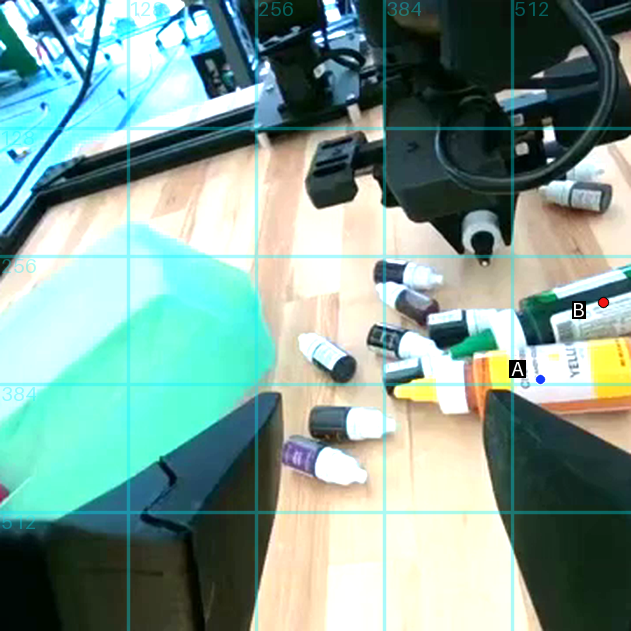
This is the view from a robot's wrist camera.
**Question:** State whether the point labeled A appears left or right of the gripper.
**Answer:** right

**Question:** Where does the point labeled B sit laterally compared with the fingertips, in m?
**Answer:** 0.128 to the right

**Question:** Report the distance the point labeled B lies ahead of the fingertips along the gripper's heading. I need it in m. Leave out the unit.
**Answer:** 0.182

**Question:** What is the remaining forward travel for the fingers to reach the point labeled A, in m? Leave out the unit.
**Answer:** 0.149

